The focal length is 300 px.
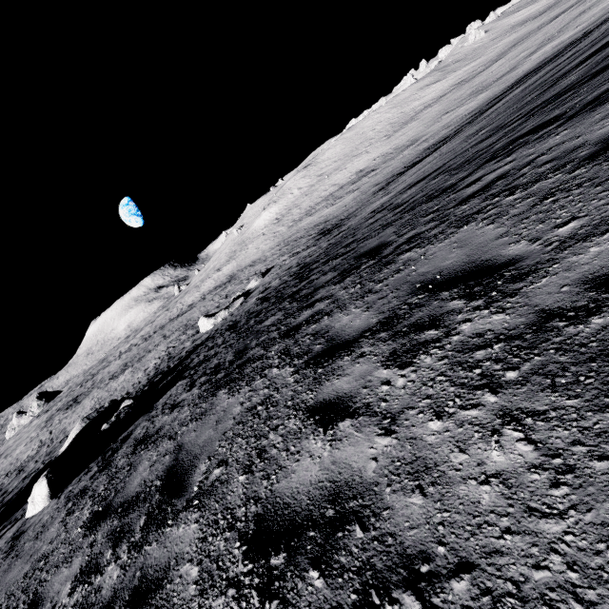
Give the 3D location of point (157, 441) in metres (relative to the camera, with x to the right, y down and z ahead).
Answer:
(-2.79, 2.59, 5.77)

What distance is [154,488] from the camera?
397 centimetres

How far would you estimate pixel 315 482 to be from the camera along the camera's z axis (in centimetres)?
216

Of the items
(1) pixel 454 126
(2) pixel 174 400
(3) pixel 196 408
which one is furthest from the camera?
(1) pixel 454 126

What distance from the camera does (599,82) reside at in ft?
20.1

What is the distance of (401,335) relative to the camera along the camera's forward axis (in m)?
3.05

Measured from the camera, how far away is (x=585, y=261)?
2189 mm

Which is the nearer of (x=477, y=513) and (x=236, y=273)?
(x=477, y=513)

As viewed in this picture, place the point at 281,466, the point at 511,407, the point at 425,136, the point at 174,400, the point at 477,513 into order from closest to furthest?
the point at 477,513 < the point at 511,407 < the point at 281,466 < the point at 174,400 < the point at 425,136

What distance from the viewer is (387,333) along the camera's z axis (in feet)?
10.7

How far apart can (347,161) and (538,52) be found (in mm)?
32128

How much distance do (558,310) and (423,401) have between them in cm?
105

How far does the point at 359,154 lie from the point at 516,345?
64031 millimetres

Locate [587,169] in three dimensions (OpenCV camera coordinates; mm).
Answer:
(3085, -1467, 3318)

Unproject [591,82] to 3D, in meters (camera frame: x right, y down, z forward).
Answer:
(6.23, -4.82, 6.61)

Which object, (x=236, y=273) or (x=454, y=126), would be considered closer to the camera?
(x=454, y=126)

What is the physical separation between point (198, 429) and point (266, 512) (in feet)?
9.50

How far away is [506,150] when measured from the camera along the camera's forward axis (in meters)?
6.57

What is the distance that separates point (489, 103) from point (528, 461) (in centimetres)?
3428

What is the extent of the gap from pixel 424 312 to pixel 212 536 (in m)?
2.72

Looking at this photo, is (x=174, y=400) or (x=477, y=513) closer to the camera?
(x=477, y=513)

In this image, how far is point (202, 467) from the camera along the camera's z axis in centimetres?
356

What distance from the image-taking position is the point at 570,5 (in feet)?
145
